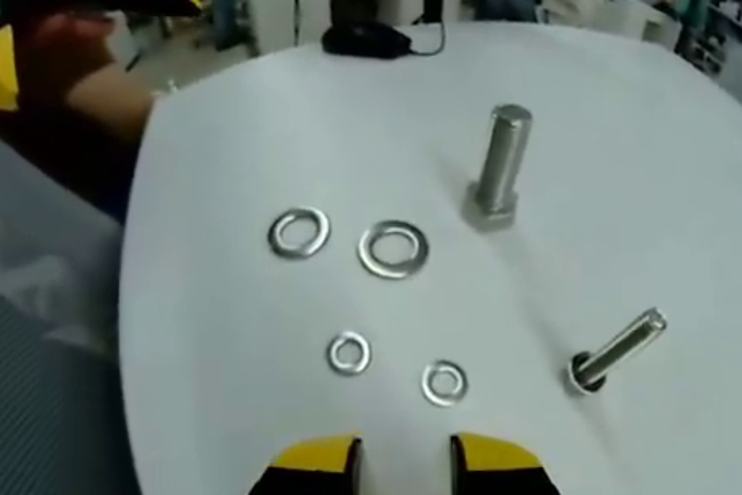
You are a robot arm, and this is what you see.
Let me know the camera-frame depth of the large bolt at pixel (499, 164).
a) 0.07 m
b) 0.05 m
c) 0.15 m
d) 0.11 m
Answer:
c)
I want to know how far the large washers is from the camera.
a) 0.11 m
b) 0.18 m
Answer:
b)
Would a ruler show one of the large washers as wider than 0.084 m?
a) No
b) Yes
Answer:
a)
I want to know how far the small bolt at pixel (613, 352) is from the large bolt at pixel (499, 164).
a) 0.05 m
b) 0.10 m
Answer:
b)
